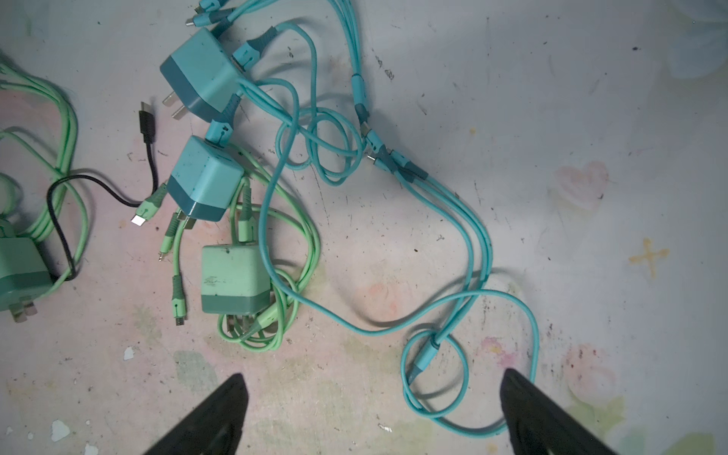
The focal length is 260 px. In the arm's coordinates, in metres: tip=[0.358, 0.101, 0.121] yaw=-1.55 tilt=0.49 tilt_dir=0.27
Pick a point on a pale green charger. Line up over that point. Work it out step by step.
Pale green charger: pixel (230, 276)
Where the gripper would land: (385, 308)
Error right in the image ≈ -0.103 m
Error up in the image ≈ 0.027 m
Image right, in the arm's axes = (cos(yaw), sin(yaw)) = (cos(-1.55), sin(-1.55)) = (0.021, -1.000)
Image up, in the arm's axes = (-sin(yaw), cos(yaw)) = (1.000, 0.021)
Move = error right × image right + error up × image up = -0.103 × (0.021, -1.000) + 0.027 × (1.000, 0.021) = (0.025, 0.104) m
New position = tip + move = (0.358, 0.101) + (0.025, 0.104) = (0.383, 0.205) m
Distance to move = √(0.025² + 0.104²) = 0.107 m
Lined up already (within 0.02 m)? 0.107 ≥ 0.02, so no
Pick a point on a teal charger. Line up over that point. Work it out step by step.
Teal charger: pixel (205, 177)
Where the gripper would land: (385, 308)
Error right in the image ≈ -0.119 m
Error up in the image ≈ 0.090 m
Image right, in the arm's axes = (cos(yaw), sin(yaw)) = (cos(-1.55), sin(-1.55)) = (0.021, -1.000)
Image up, in the arm's axes = (-sin(yaw), cos(yaw)) = (1.000, 0.021)
Move = error right × image right + error up × image up = -0.119 × (0.021, -1.000) + 0.090 × (1.000, 0.021) = (0.088, 0.121) m
New position = tip + move = (0.358, 0.101) + (0.088, 0.121) = (0.446, 0.222) m
Distance to move = √(0.088² + 0.121²) = 0.150 m
Lined up already (within 0.02 m)? 0.150 ≥ 0.02, so no
